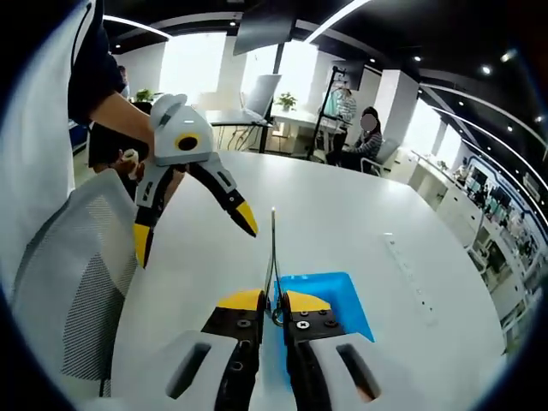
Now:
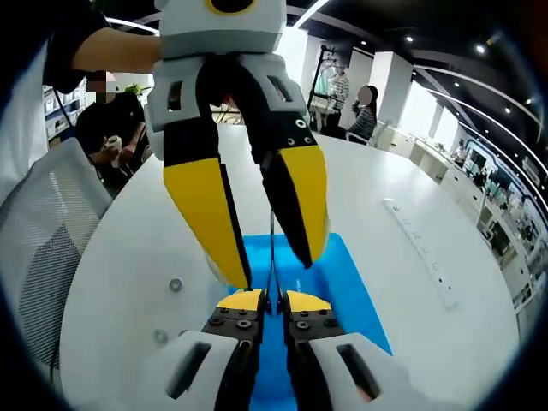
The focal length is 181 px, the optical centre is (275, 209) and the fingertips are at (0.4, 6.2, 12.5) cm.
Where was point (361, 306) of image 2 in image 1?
[358, 323]
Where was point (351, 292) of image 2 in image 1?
[351, 312]
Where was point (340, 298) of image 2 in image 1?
[341, 315]
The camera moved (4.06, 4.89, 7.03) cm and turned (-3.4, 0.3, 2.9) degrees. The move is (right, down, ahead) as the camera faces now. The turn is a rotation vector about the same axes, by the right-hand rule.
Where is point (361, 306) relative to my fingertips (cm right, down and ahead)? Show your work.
Same point in image 1: (358, 323)
Lens distortion: too large to triangulate
Estimated depth: about 13.9 cm
Right of the camera: about 8.1 cm
Down from the camera: about 9.2 cm
From the fingertips = (right, down, depth) - fingertips = (8.1, 9.2, 13.9) - (0.4, 6.2, 12.5) = (7.7, 3.0, 1.4) cm
Between the fingers? no
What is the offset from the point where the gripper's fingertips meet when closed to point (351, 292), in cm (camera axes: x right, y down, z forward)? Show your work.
Same point in image 1: (351, 312)
Lens distortion: too large to triangulate
Estimated depth: about 15.7 cm
Right of the camera: about 7.6 cm
Down from the camera: about 8.3 cm
From the fingertips = (right, down, depth) - fingertips = (7.6, 8.3, 15.7) - (0.4, 6.2, 12.5) = (7.2, 2.1, 3.2) cm
Between the fingers? no
